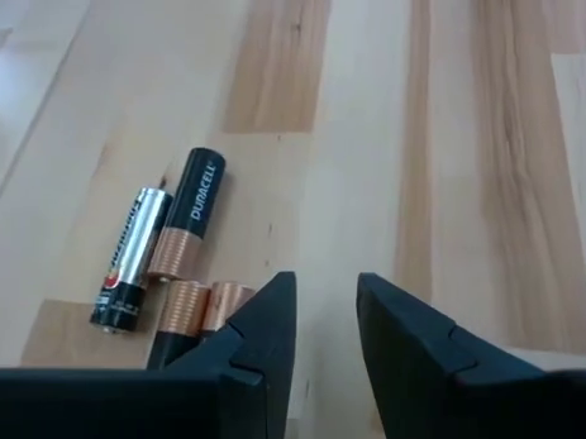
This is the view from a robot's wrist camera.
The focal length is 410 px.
**Question:** Would moving the dark copper-ended battery at (182, 311) left or right bring it to the horizontal centre of the image?
**Answer:** right

**Question:** Does the copper-tipped battery at (175, 257) exceed the width that fits between gripper fingers opened to 0.03 meters?
**Answer:** no

